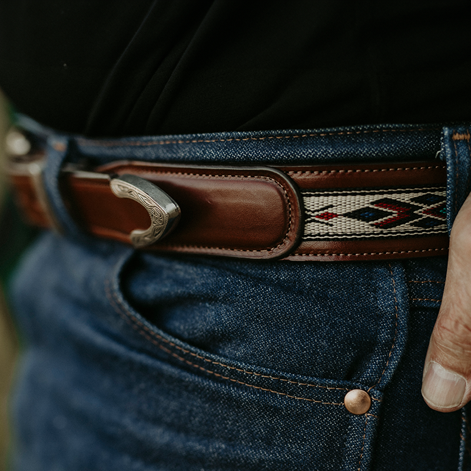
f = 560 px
- What's the depth to the engraved metal buckle at (x=142, y=196)?
- ~0.266 m
- What's the depth to the belt loop at (x=53, y=182)?
- ~0.312 m
- What's the depth to the surface at (x=371, y=174)?
- ~0.245 m
- What's the depth to the surface at (x=421, y=321)?
- ~0.257 m
- What's the depth to the surface at (x=407, y=30)?
- ~0.244 m
- What's the depth to the surface at (x=255, y=24)?
- ~0.252 m
- need distance the belt loop at (x=53, y=182) to the surface at (x=407, y=30)
- ~0.198 m
